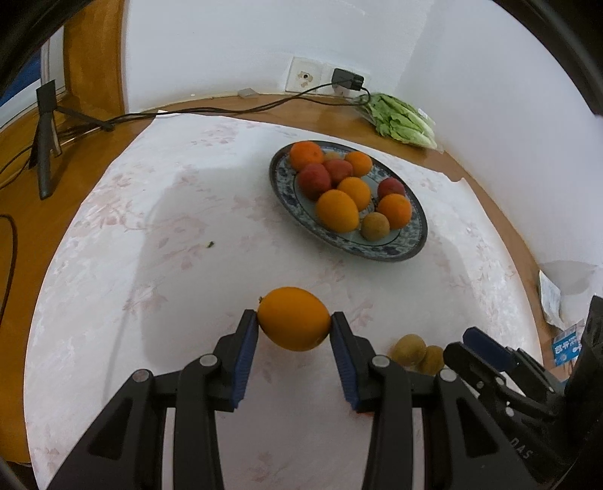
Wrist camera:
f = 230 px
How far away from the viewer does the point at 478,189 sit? 44.9cm
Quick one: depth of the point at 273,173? 20.0cm
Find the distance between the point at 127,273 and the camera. 13.4cm
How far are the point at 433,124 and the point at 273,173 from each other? 50.9cm
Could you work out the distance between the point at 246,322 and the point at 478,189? 65.8cm
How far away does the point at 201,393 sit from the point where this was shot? 6.0cm
